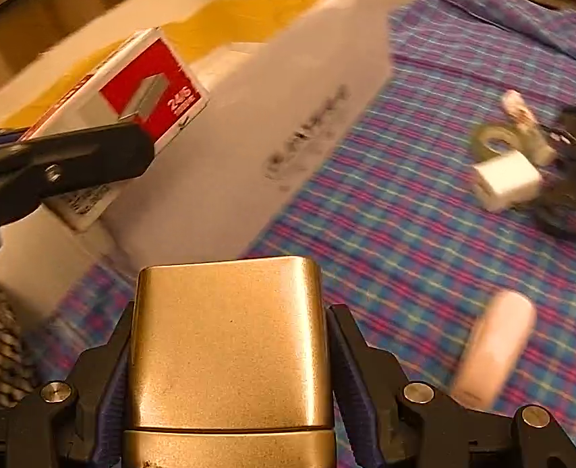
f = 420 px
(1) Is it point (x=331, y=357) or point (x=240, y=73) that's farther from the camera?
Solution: Point (x=240, y=73)
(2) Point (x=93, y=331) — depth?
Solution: 25.8 cm
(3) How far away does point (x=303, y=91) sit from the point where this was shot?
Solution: 25.5 cm
